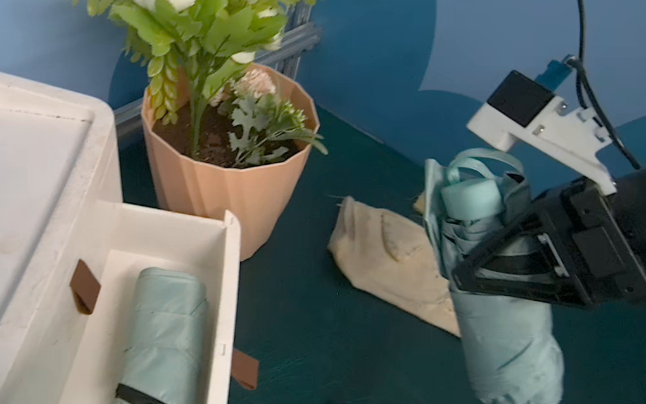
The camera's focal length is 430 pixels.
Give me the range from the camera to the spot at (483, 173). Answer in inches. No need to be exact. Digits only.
14

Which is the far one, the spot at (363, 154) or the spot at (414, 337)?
spot at (363, 154)

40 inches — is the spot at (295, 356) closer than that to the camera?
Yes.

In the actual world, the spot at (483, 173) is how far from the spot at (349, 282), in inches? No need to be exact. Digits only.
10

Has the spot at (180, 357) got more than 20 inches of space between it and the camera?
No.

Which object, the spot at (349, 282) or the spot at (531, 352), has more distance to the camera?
spot at (349, 282)

